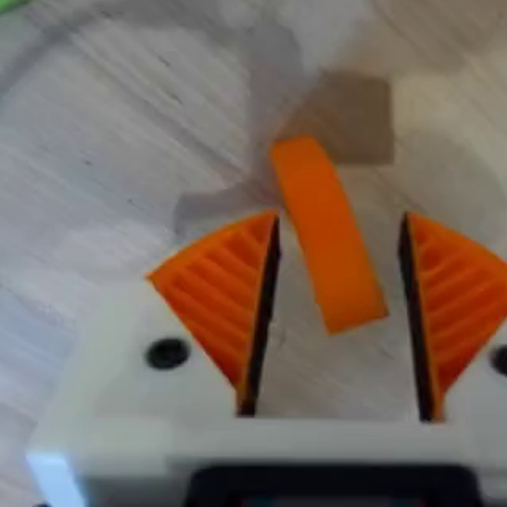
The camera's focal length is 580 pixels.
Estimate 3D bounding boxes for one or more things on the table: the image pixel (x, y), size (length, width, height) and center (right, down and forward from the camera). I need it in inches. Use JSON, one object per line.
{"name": "orange rectangular block", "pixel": [347, 291], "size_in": [1.8, 0.7, 3.6], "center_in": [0.8, -0.7, 8.1]}

